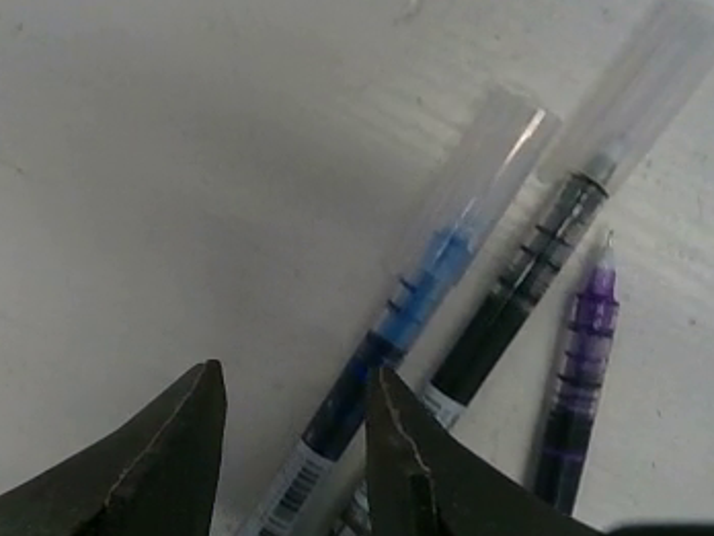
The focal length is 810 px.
1. What's the camera's distance to the point at (337, 25) in mm?
168
2. how far between the point at (337, 25) and the point at (316, 7)
Answer in mm.
6
3. Please give distance of the point at (197, 368) from the point at (479, 77). Answer in mm.
82
4. Does the gap between the lens and the point at (479, 77) exceed 90 mm? Answer yes or no.
yes
5. Seen from the camera, which is farther off, the point at (228, 259) or the point at (399, 397)?
point at (228, 259)
6. Find the distance between the point at (316, 7) and the camera. Answer in mm.
168
7. So which is further, the point at (197, 368) or the point at (325, 245)?
point at (325, 245)
